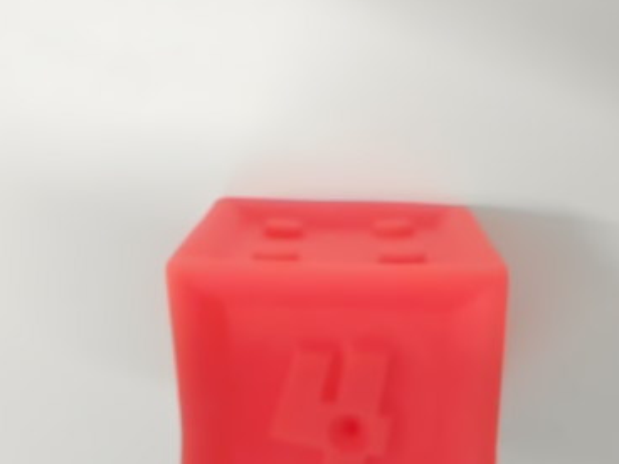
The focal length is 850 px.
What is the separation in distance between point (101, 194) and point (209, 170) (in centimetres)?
2.3

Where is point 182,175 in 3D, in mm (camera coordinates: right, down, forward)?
(-27, -12, 182)

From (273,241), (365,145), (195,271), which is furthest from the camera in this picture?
(365,145)

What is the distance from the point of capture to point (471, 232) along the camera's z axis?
169 mm

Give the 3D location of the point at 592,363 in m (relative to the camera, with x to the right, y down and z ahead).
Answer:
(0.064, 0.030, 0.187)

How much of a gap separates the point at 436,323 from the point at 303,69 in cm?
6.3

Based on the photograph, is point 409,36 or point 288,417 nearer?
point 288,417

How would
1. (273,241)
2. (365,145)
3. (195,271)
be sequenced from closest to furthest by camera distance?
(195,271), (273,241), (365,145)

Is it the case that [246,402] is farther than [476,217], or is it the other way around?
[476,217]

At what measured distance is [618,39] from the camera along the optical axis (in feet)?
0.561

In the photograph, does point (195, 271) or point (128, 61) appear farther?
point (128, 61)

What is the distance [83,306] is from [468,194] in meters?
0.088

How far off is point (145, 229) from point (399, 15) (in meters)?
0.069

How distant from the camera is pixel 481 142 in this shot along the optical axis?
17.7 cm

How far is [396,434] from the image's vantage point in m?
0.146

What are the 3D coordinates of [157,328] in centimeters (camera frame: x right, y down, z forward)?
(-3.4, 2.2, 19.1)

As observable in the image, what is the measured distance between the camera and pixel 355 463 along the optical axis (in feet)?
0.478

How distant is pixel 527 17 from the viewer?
0.171 metres

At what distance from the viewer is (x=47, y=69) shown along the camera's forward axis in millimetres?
179

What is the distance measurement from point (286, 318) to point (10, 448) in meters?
0.095

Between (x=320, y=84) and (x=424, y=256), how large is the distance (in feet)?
0.158

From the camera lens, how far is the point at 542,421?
0.191 m

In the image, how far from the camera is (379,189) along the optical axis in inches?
7.12
